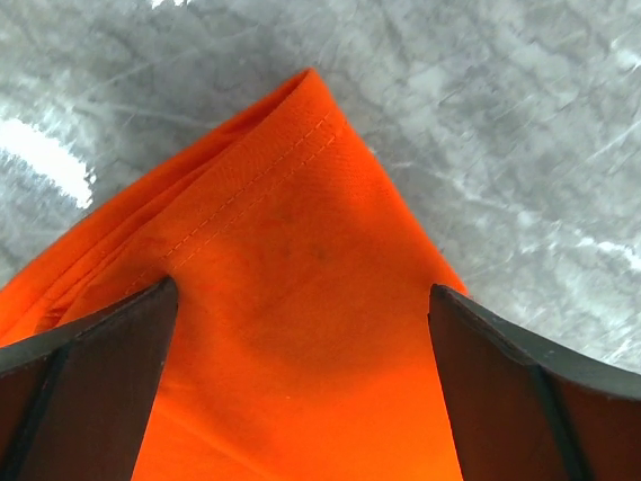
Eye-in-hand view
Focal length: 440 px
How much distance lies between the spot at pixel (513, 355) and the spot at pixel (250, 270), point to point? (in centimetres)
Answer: 9.1 centimetres
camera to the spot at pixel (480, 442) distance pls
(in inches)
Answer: I'd estimate 4.0 inches.
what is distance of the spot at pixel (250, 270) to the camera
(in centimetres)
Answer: About 15.2 centimetres from the camera.
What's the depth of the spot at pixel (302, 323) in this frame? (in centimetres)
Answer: The camera is 16.4 centimetres from the spot at pixel (302, 323).
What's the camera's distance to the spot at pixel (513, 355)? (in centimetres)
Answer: 8.6 centimetres or so.
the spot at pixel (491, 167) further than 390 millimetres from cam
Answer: No
